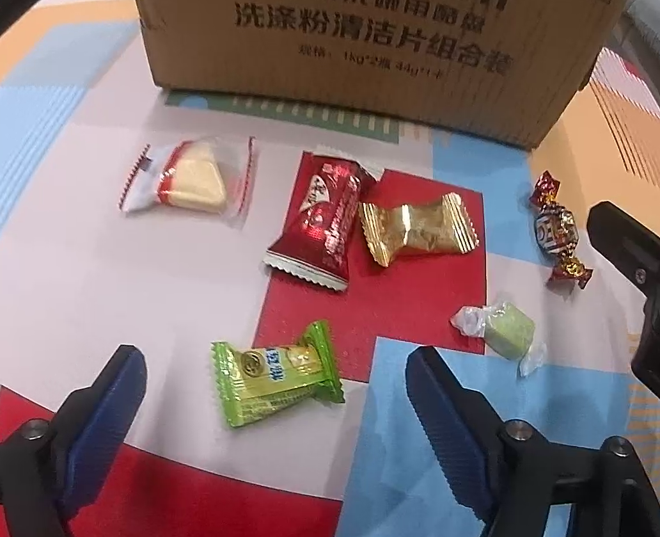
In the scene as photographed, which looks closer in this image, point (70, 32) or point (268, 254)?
point (268, 254)

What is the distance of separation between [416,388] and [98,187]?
0.559 feet

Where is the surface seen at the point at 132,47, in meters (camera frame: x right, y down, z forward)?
(-0.135, -0.155, 0.219)

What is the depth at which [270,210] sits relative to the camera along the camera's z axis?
175 millimetres

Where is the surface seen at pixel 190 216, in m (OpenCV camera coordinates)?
(-0.063, -0.024, 0.169)

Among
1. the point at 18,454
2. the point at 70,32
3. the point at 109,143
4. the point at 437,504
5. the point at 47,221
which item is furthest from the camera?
the point at 70,32

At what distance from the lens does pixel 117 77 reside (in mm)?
205

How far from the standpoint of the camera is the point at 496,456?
7.0 cm

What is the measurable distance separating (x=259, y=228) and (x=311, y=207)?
1.13 inches

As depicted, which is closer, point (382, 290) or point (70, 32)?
point (382, 290)

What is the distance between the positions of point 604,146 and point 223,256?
11.16 inches

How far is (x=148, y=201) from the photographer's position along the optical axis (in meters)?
0.163

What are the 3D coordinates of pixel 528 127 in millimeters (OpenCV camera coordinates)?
(116, -78, 195)

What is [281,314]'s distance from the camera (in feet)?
0.512

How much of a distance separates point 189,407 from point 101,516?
6.0cm

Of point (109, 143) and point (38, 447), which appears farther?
point (109, 143)

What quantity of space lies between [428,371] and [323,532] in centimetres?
7.7

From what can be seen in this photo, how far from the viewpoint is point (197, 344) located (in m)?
0.146

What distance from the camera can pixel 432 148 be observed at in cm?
20.5

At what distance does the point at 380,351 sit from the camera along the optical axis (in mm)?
155

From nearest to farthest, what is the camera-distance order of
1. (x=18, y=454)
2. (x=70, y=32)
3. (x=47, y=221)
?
(x=18, y=454) → (x=47, y=221) → (x=70, y=32)

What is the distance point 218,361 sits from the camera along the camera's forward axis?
135mm

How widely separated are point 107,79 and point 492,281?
0.837ft
